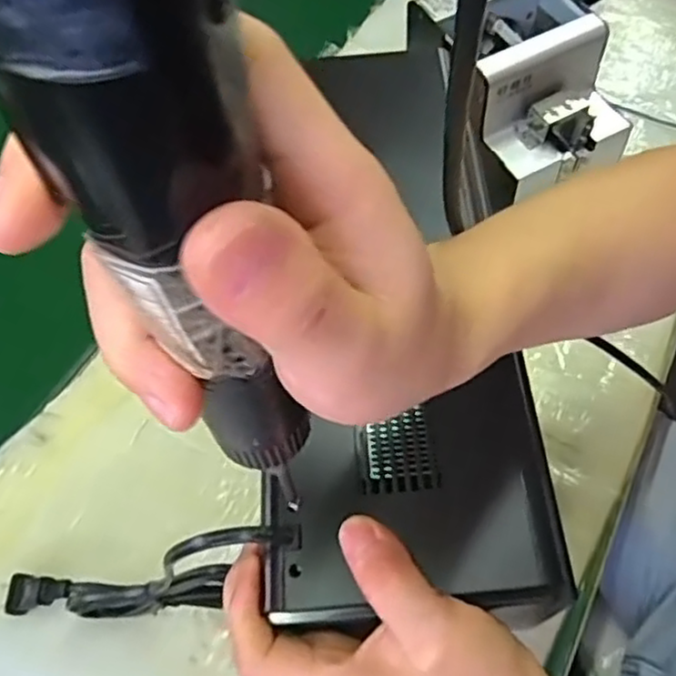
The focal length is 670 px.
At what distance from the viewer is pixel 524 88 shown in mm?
535

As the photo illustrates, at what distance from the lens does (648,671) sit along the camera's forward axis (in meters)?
0.536

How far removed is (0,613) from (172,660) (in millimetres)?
123

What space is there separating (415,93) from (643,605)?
1.539 ft

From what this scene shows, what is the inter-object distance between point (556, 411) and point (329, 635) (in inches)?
11.28

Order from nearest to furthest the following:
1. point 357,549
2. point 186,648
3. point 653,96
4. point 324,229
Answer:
point 324,229 → point 357,549 → point 186,648 → point 653,96

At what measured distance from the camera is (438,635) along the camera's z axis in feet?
0.900

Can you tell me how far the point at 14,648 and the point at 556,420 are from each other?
409 millimetres

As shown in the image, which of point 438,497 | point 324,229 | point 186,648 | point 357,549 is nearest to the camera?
point 324,229

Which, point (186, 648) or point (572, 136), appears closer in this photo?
point (186, 648)

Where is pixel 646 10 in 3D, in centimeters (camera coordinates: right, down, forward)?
(35.8, -38.0, 72.4)

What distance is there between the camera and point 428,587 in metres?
0.282

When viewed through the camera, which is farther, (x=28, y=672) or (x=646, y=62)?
(x=646, y=62)

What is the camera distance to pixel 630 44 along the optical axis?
0.707m

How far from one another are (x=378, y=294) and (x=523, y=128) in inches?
18.12

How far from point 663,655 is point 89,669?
0.421 metres

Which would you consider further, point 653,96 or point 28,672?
point 653,96

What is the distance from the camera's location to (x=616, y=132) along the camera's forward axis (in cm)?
55.7

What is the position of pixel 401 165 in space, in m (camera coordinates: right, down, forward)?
(0.053, -0.143, 0.535)

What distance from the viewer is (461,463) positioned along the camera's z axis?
394 millimetres

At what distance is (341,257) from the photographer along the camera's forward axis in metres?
0.157

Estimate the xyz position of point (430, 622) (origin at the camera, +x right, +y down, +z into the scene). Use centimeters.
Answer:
(3.8, 11.1, 27.5)

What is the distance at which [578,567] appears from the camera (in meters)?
0.473
